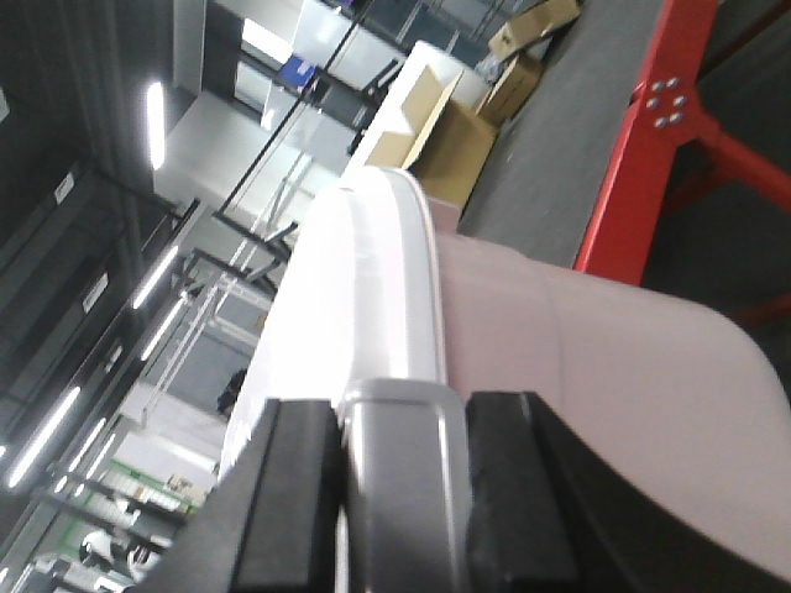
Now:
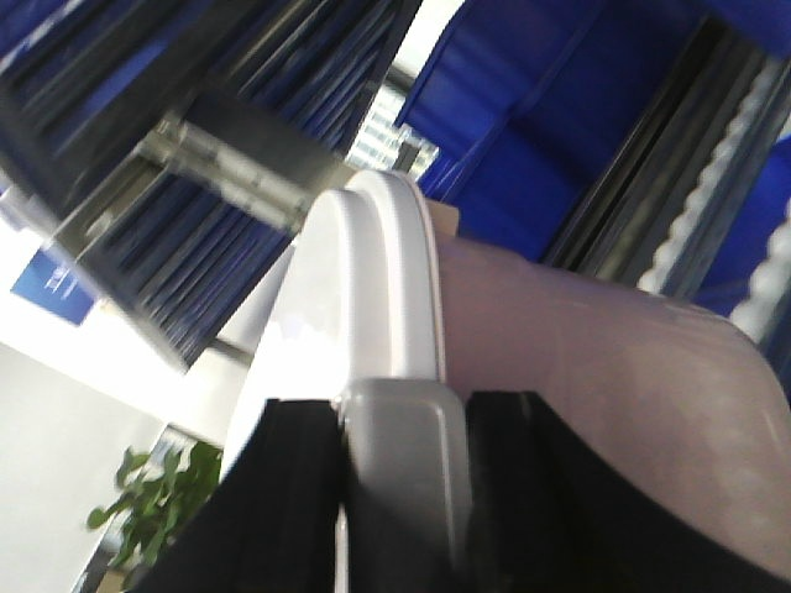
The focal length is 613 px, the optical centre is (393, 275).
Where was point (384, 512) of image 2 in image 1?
[383, 517]
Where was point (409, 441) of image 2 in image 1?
[408, 446]
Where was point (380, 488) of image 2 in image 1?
[379, 492]
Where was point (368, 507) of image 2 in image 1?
[367, 512]
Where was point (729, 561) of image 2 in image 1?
on the gripper
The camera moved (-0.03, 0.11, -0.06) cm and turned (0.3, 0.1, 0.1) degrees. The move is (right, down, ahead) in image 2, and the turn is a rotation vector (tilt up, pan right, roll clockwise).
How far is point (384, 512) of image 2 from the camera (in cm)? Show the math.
In image 1: (383, 517)
Lens distortion: small
With the camera's turn undone = (383, 517) rotated by (-0.3, -0.1, -0.1) degrees = (382, 521)
Disparity in y = 521 - 512 = 9 px, too small to triangulate
Depth ≈ 9.3 cm
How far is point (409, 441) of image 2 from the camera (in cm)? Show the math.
In image 1: (408, 446)
Lens distortion: small
With the camera's turn undone = (408, 446) rotated by (-0.3, -0.1, -0.1) degrees = (407, 449)
Disparity in y = 449 - 441 = 8 px, too small to triangulate
Depth ≈ 9.9 cm
